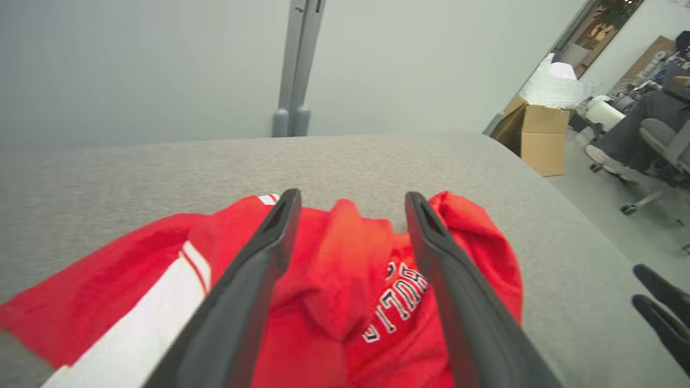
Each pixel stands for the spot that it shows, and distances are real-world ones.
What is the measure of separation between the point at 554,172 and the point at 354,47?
47.17 inches

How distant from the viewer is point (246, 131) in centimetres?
57.7

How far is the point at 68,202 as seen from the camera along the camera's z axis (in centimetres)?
20.6

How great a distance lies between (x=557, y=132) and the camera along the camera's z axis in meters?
1.157

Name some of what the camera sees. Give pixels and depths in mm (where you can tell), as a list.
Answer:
- cardboard box (539, 134): 1112 mm
- office chair (646, 130)
- garment (333, 279)

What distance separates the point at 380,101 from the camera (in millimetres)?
688

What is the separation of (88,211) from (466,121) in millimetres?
994

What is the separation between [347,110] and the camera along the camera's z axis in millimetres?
663

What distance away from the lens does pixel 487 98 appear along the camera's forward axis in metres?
0.873

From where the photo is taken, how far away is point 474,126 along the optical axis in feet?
3.186

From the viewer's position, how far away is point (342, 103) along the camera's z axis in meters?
0.640

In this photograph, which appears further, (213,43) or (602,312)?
(213,43)

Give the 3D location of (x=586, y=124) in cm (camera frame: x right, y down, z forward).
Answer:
(161.8, -40.1, 170.1)

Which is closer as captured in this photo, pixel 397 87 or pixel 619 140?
pixel 397 87

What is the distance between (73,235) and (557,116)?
148.2 centimetres

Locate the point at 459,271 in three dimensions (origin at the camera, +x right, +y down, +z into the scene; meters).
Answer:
(0.032, 0.024, 0.072)

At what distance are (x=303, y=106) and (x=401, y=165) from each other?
31.4 cm
